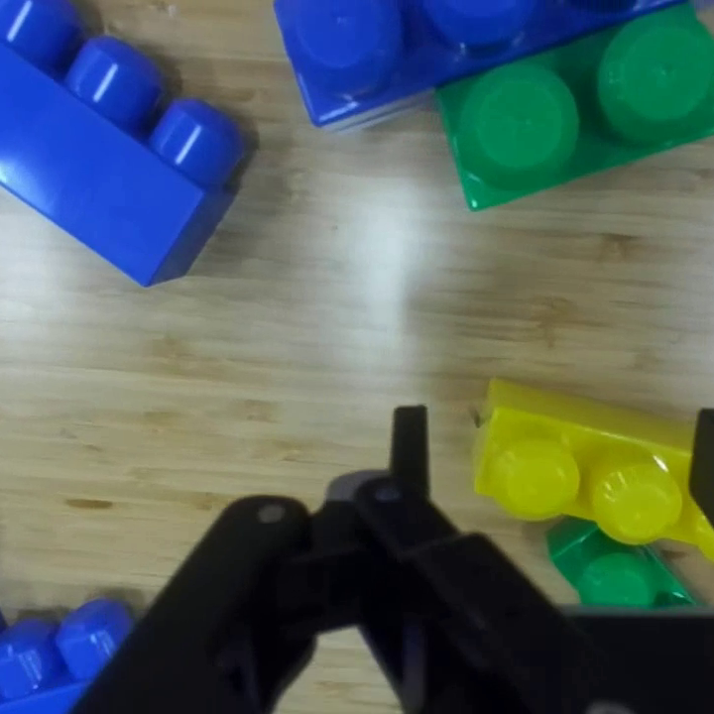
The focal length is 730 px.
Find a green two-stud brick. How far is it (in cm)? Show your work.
Pixel: (582, 109)
Edge pixels: (566, 44), (606, 168)
Apparent span = sqrt((606 - 566)**2 + (168 - 44)**2) = 130 px
Physical span ~ 2.9 cm
Depth = focal length * physical span / apparent span = 730 * 2.9 / 130 = 16.3 cm
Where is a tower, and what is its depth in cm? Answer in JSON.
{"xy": [406, 45], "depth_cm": 16.5}
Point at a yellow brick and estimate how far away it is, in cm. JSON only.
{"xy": [592, 466], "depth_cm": 22.2}
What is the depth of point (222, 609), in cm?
9.3
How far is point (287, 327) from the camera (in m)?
0.266
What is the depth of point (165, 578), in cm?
29.2
